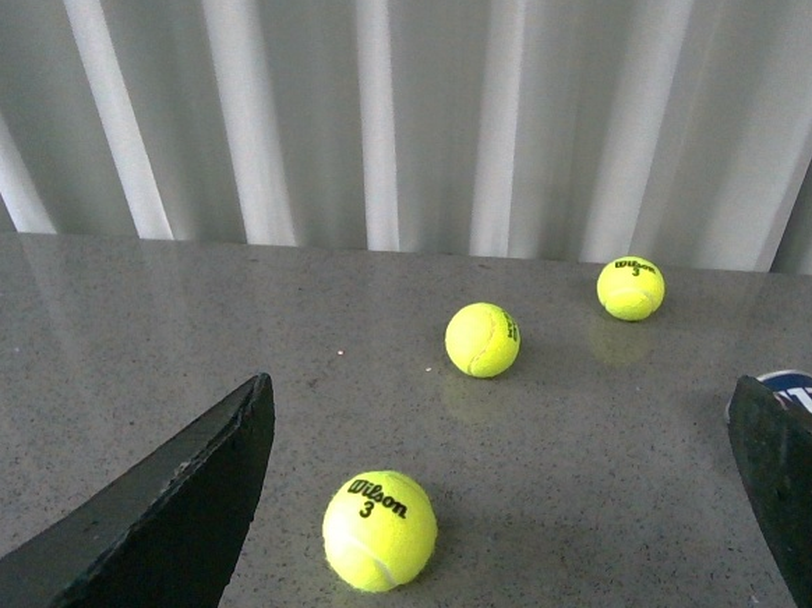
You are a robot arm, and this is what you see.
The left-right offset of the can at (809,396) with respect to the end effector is 25.6 cm right.
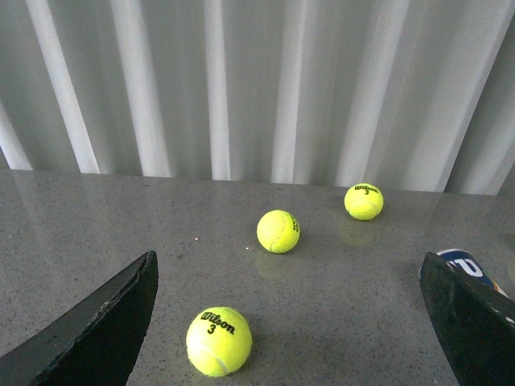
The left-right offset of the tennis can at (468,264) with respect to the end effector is 25.3 cm right.
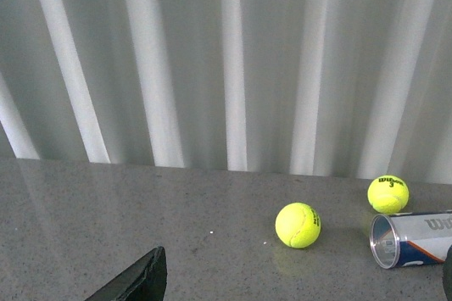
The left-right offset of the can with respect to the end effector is 22.4 cm right.
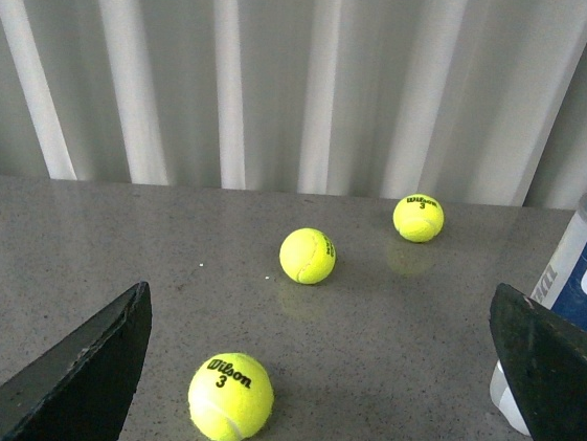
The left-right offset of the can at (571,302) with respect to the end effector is 19.5 cm right.
